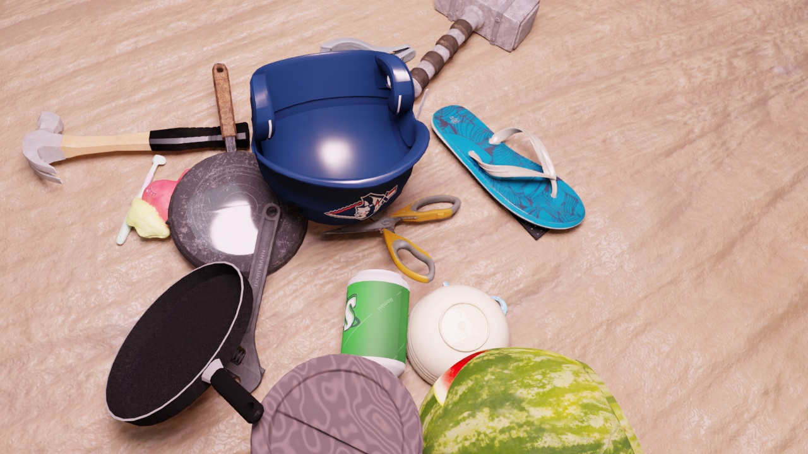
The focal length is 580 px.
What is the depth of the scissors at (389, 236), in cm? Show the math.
Edges: (323, 234), (460, 200)
True size across the line of sight ≈ 20.7 cm
Size in pixels = sqrt((460 - 323)^2 + (234 - 200)^2) = 141 px
Depth = focal length * true size / size in pixels = 580 * 20.7 / 141 = 85.1 cm
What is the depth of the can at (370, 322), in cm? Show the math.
Edges: (388, 270), (379, 364)
True size across the line of sight ≈ 12.9 cm
Size in pixels = sqrt((388 - 379)^2 + (364 - 270)^2) = 94 px
Depth = focal length * true size / size in pixels = 580 * 12.9 / 94 = 79.6 cm
